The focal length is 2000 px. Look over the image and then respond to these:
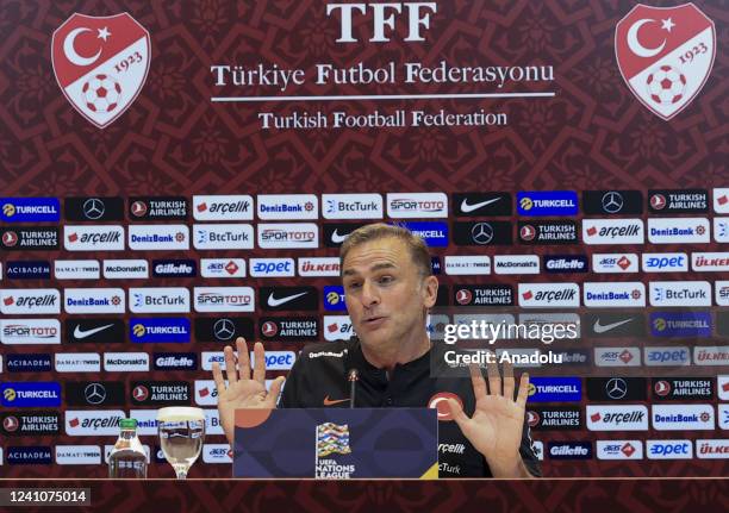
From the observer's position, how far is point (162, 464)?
914cm

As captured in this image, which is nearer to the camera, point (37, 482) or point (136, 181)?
point (37, 482)

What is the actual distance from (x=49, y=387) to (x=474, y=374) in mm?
4892

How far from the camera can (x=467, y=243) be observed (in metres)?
9.11

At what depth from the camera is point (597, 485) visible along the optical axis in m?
3.19

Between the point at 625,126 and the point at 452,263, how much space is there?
1022 millimetres

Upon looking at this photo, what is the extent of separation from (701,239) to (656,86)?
2.44ft

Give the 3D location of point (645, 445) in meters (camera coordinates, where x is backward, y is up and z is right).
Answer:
(-9.07, -0.86, 1.27)

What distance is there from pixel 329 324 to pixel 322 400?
11.5 ft

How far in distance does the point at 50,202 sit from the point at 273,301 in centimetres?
114

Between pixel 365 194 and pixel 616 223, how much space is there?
45.2 inches

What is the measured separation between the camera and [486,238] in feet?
29.9

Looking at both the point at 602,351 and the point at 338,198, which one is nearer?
the point at 602,351

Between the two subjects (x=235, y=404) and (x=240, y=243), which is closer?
(x=235, y=404)

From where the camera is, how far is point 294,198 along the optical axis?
9172 mm

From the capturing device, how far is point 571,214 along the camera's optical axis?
9.10m

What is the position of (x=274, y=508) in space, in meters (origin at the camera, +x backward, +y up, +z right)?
(-3.24, -0.41, -0.15)

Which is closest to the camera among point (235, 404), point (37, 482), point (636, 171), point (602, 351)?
point (37, 482)

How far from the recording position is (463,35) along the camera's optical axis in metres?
9.28

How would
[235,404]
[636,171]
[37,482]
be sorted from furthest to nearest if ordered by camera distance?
[636,171]
[235,404]
[37,482]

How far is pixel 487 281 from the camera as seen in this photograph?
29.9ft

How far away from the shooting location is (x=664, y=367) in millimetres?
5629

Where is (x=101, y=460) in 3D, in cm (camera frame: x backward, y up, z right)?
(-920, -93, -121)
